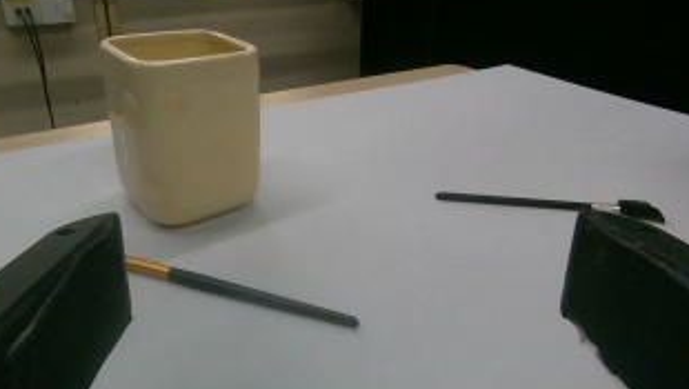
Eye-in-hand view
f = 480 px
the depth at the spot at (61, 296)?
6.7 cm
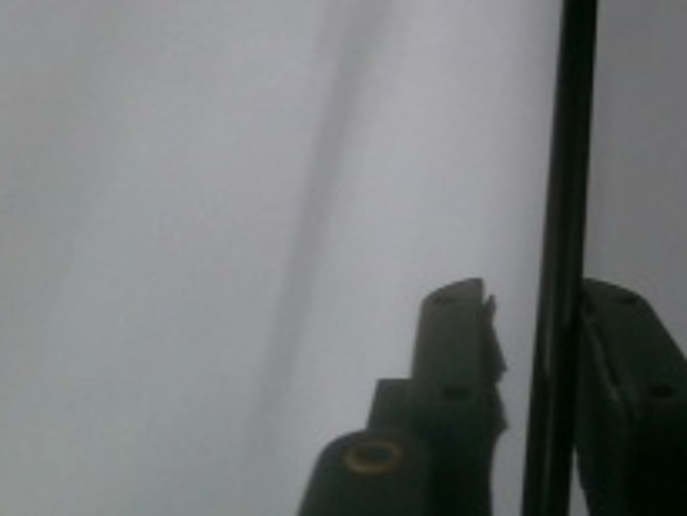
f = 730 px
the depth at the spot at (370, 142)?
18.8 cm
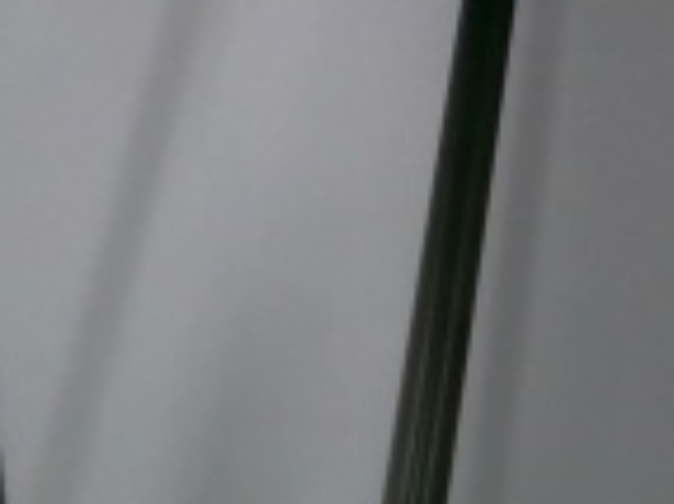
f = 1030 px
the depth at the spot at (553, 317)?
18.0 cm
